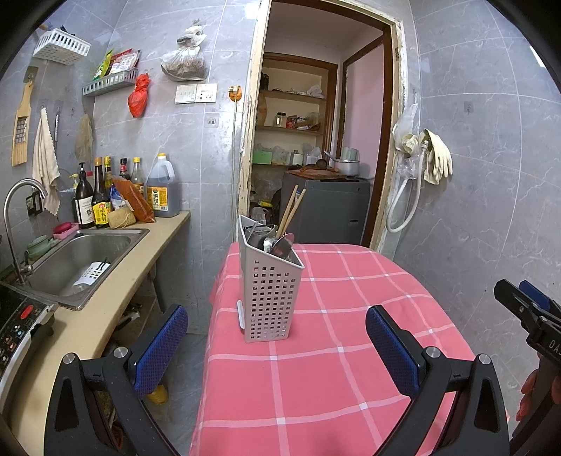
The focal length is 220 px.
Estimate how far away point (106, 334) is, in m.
0.247
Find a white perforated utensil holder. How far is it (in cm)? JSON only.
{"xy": [271, 279], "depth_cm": 26.0}
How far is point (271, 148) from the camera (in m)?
2.035
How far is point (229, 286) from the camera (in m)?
0.432
